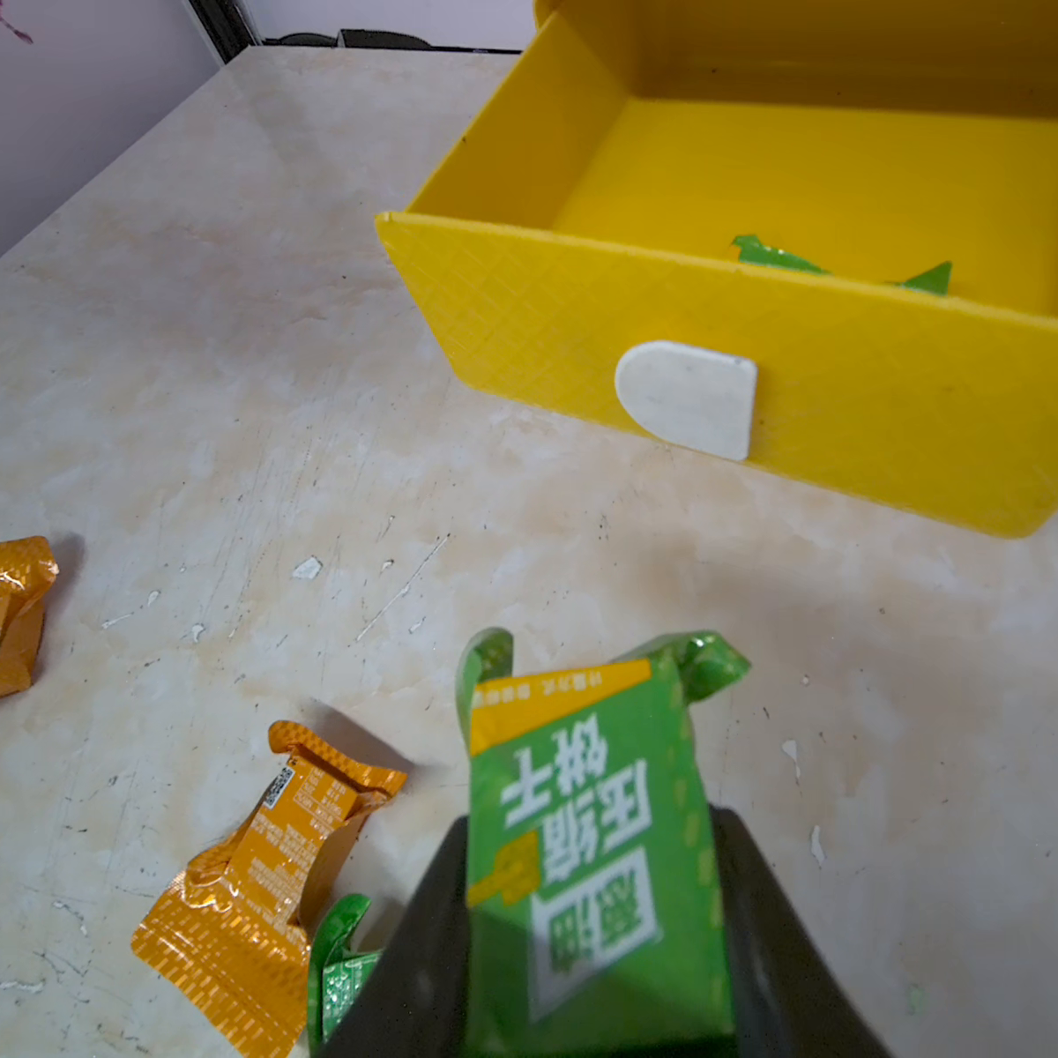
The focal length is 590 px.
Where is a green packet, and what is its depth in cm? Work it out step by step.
Location: (594, 887)
Edges: (468, 841), (712, 844)
Size in pixels = √((712 - 468)² + (844 - 841)²) = 244 px
Physical size ≈ 3.2 cm
Distance = focal length · physical size / size in pixels = 590 · 3.2 / 244 = 7.7 cm
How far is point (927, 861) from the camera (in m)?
0.188
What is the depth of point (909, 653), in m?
0.220
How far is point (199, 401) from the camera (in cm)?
35.3
